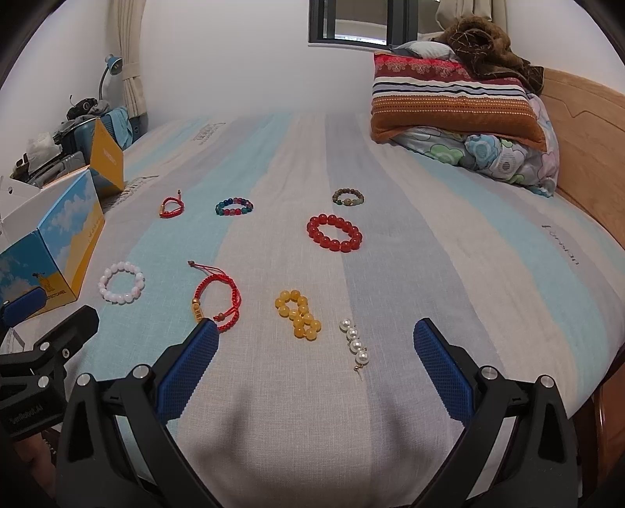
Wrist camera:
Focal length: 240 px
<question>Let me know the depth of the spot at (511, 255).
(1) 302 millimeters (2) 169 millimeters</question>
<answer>1</answer>
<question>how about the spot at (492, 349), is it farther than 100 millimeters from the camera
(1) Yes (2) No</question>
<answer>1</answer>
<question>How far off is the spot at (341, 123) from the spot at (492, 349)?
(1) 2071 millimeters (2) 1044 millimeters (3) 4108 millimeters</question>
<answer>2</answer>
